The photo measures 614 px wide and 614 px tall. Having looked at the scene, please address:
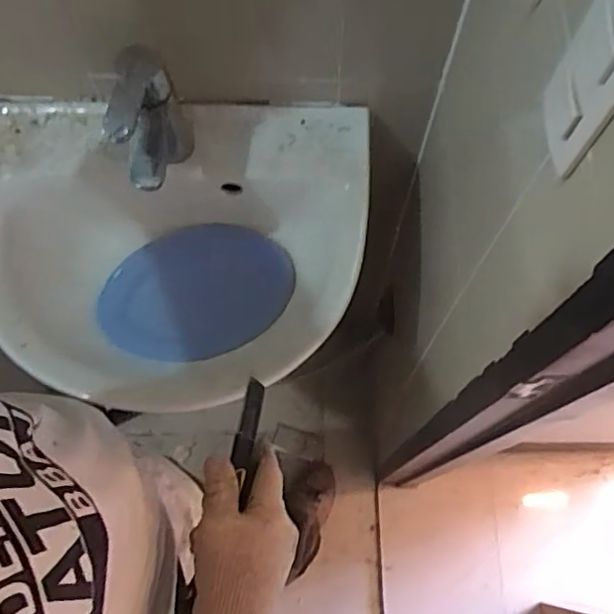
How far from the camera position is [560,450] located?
140.8 centimetres

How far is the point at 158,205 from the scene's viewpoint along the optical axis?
790 millimetres

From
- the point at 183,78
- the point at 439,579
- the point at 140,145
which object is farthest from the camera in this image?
the point at 439,579

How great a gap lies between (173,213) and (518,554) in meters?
1.105

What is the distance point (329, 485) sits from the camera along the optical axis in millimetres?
1347

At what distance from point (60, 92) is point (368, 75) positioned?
378mm

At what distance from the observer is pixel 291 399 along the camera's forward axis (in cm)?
144.1

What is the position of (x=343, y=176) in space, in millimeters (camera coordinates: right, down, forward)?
(48, -166, 756)

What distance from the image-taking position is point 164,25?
26.62 inches

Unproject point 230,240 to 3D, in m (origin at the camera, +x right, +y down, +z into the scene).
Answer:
(-0.104, -0.091, 0.826)

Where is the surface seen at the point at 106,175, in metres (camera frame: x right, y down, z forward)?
(-0.248, -0.163, 0.758)

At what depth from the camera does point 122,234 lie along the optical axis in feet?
2.608

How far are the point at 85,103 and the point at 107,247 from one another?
0.582 feet

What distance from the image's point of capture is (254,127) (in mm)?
758

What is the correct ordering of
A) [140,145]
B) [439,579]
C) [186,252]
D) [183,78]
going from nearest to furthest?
[140,145] < [183,78] < [186,252] < [439,579]

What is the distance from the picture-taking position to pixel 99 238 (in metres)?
0.785

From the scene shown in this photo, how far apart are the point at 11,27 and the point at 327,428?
3.362 ft

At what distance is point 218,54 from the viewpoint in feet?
2.320

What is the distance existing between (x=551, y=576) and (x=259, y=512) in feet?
3.842

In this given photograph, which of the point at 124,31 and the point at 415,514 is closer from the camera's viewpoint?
the point at 124,31

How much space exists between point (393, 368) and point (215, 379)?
2.419 ft

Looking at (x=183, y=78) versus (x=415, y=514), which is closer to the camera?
(x=183, y=78)

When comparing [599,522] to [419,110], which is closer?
[419,110]
